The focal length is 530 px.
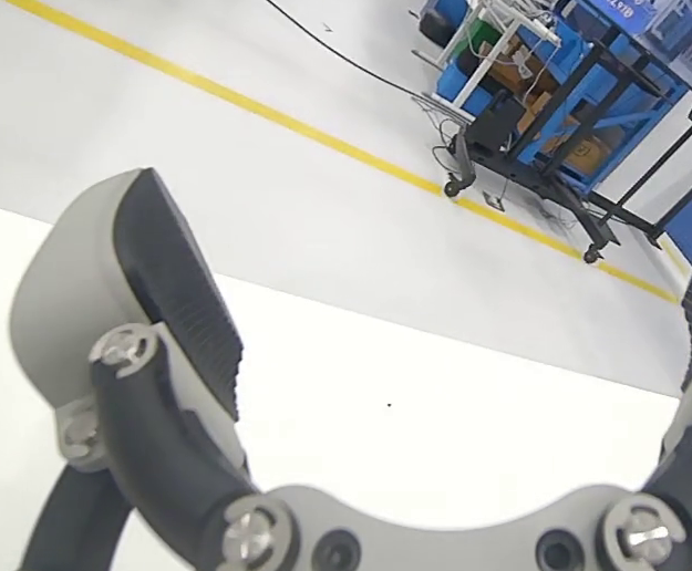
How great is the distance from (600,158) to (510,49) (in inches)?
35.33

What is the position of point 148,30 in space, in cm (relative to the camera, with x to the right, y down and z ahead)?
(-75.1, -95.6, 202.8)

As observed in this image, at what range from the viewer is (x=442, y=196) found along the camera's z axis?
2339 mm

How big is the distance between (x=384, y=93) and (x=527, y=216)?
39.84 inches

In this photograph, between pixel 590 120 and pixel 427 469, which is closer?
pixel 427 469

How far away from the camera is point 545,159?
2929 millimetres

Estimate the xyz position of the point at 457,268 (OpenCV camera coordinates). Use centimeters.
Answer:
(42.6, -6.1, 203.4)

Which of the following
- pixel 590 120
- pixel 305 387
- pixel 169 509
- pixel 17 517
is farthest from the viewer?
pixel 590 120

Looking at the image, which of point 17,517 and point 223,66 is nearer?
point 17,517

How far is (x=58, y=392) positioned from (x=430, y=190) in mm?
2295

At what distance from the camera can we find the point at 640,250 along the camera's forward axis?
128.54 inches

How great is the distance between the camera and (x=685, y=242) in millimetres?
3297

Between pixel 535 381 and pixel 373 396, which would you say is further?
pixel 535 381

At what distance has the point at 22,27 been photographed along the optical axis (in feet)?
5.535

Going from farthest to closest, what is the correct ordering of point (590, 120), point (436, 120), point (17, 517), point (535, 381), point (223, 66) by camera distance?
1. point (436, 120)
2. point (590, 120)
3. point (223, 66)
4. point (535, 381)
5. point (17, 517)

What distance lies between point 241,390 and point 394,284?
54.11 inches

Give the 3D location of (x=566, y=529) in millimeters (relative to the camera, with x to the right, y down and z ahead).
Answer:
(26, 29, 64)

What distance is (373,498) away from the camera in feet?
1.439

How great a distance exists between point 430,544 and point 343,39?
327.1 cm

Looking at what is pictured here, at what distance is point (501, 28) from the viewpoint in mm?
2892

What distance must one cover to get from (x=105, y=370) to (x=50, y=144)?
5.296 ft

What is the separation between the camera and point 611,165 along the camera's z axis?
10.038 feet

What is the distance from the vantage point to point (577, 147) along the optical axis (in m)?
2.983
